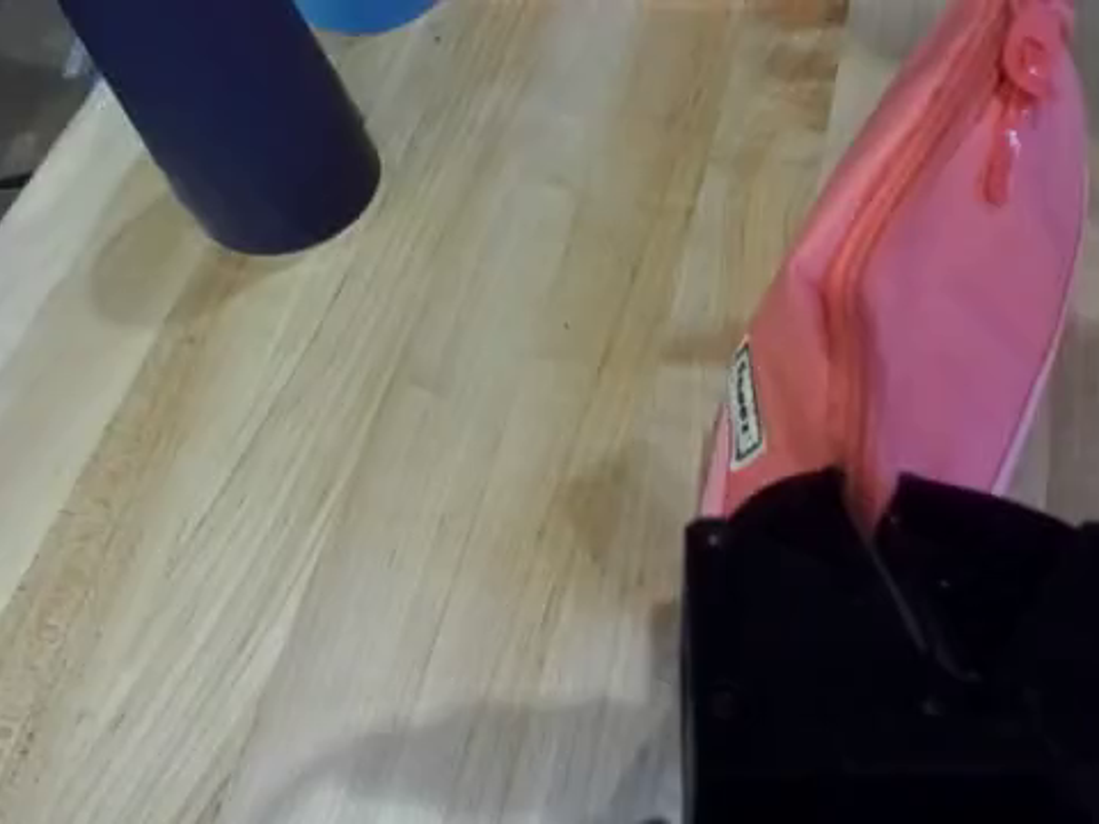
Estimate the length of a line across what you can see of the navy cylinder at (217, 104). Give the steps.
Real size ≈ 6.8 cm
Endpoints: (147, 148), (317, 44)
Size in pixels = √((317 - 147)² + (148 - 44)²) = 199 px
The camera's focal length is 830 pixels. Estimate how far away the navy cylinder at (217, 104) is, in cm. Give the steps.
Distance from the camera = focal length × real size / size in pixels = 830 × 6.8 / 199 = 28.4 cm
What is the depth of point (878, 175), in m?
0.215
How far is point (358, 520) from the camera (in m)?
0.275
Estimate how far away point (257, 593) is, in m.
0.265
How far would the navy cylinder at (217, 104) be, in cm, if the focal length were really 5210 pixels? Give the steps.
Distance from the camera = focal length × real size / size in pixels = 5210 × 6.8 / 199 = 178.0 cm
